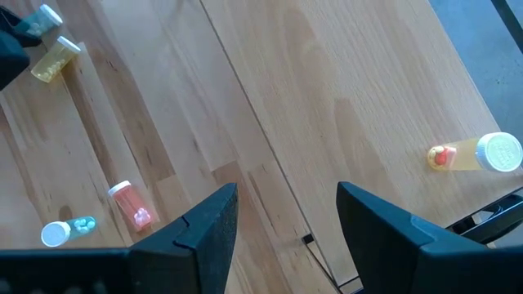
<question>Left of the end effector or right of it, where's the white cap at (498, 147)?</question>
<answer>right</answer>
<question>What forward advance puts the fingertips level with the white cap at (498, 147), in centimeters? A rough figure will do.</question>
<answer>7</answer>
